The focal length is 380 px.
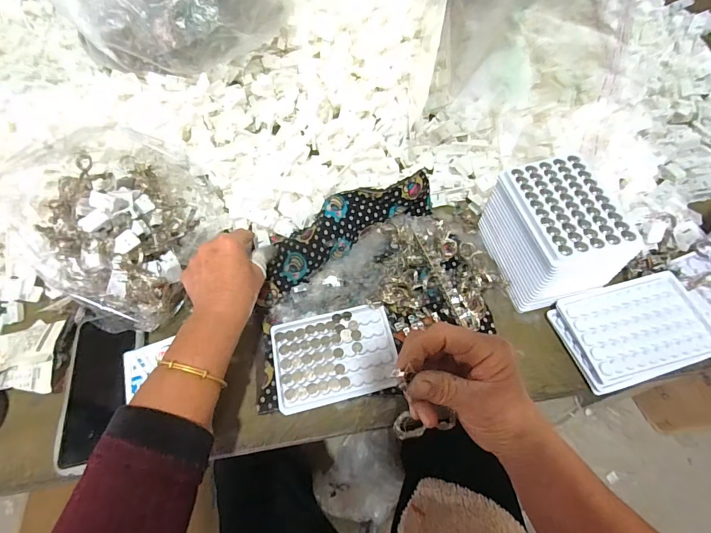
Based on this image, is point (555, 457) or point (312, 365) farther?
point (312, 365)

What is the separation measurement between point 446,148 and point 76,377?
54.4 centimetres

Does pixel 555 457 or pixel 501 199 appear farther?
pixel 501 199

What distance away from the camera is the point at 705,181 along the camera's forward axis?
497mm

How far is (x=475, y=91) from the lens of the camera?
1.699 feet

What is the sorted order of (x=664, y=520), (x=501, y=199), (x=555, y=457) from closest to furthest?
(x=555, y=457), (x=501, y=199), (x=664, y=520)

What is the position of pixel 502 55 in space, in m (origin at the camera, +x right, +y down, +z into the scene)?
(0.188, -0.272, 0.486)

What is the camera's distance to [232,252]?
0.382 metres

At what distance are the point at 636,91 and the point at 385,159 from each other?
330mm

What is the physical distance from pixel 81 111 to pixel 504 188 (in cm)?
57.3

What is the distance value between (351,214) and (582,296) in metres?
0.278

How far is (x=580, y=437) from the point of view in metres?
0.970

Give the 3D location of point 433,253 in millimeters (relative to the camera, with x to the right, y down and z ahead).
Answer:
(90, -15, 437)

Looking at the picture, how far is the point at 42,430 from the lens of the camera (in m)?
0.402

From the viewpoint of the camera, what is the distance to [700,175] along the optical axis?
0.500m

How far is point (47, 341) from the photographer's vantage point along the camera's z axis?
1.396 feet

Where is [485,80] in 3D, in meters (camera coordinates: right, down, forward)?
(0.175, -0.250, 0.507)

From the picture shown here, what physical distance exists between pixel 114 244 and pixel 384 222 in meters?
0.304

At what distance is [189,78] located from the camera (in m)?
0.569

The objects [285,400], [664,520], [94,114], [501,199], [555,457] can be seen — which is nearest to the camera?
[555,457]

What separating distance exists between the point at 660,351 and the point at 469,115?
1.189 feet

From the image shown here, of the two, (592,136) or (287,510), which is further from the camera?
(287,510)

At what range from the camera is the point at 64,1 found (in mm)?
468
